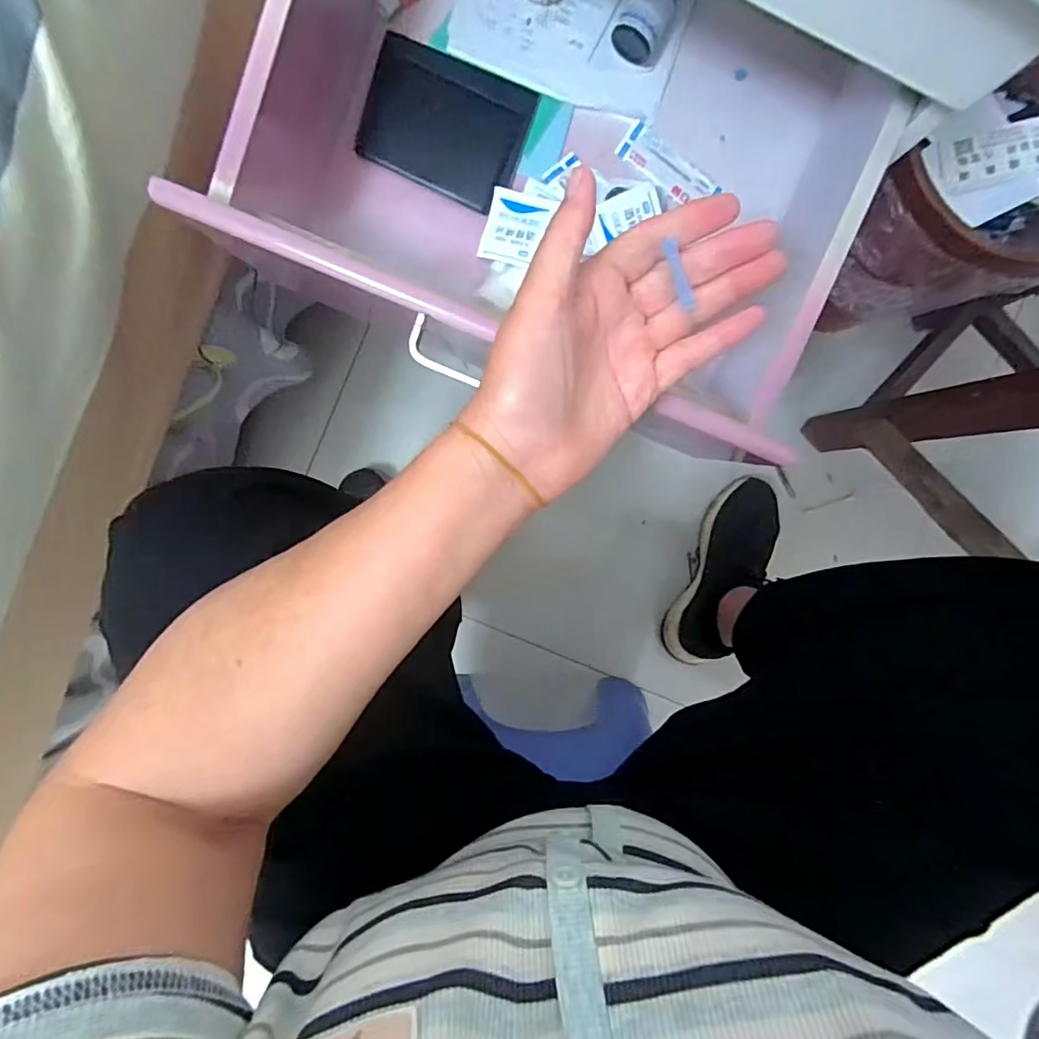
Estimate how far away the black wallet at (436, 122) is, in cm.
39.3
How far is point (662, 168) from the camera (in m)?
0.400
